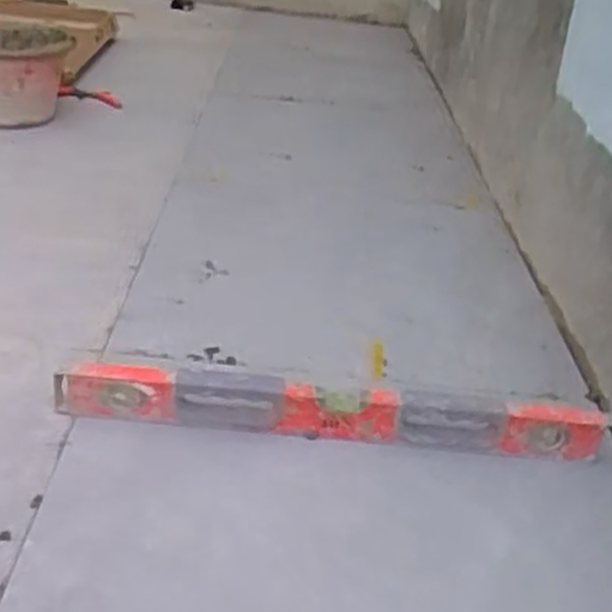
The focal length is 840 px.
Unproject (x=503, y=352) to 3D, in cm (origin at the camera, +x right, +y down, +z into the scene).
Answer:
(26.3, 6.2, 112.3)

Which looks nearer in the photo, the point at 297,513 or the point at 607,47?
the point at 297,513

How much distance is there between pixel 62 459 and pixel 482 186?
1.13 meters

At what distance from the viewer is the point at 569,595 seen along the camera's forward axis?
747mm

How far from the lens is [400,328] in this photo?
1131 millimetres

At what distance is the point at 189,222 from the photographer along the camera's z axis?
134.9cm

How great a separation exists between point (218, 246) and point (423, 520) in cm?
60.8

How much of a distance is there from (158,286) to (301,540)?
1.606ft

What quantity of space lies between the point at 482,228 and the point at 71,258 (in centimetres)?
72.3

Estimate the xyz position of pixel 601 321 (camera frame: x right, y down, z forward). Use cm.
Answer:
(37.5, 2.0, 107.1)

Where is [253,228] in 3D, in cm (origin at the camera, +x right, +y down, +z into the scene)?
(-8.4, -12.4, 134.2)

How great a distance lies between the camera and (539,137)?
143.4cm

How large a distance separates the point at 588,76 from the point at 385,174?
22.04 inches

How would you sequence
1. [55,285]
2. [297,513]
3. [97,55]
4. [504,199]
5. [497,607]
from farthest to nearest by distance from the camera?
[97,55] > [504,199] > [55,285] > [297,513] > [497,607]

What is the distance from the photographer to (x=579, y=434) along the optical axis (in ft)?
3.00

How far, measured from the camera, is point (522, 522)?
2.694 feet

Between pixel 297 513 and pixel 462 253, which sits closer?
pixel 297 513

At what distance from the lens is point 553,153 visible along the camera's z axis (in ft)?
4.42

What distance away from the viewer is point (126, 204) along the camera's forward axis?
1.38 m

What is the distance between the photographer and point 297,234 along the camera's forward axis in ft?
4.43

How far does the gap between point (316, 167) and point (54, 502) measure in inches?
43.43

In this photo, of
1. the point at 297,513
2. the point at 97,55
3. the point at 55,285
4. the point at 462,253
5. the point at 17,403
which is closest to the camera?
the point at 297,513

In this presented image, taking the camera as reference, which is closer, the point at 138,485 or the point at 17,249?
the point at 138,485
